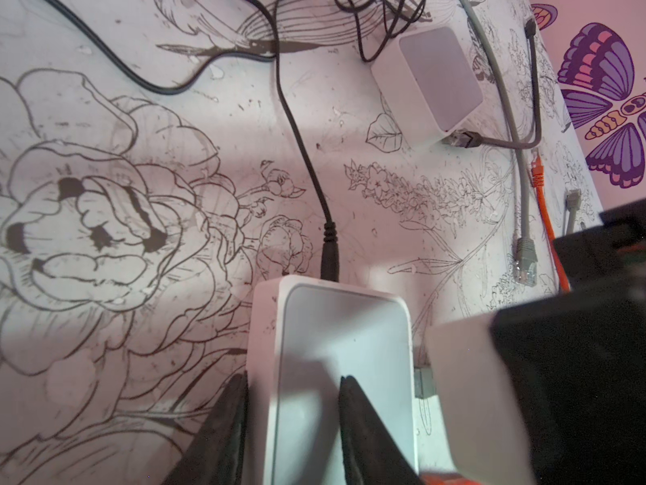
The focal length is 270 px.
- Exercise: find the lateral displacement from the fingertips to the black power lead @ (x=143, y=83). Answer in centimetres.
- 5.6 centimetres to the left
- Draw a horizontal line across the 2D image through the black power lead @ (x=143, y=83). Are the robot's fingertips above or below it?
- below
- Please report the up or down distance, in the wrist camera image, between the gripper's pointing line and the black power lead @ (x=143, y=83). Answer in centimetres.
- 9.0 centimetres up
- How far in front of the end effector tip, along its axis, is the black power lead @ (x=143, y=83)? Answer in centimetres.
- approximately 5.8 centimetres
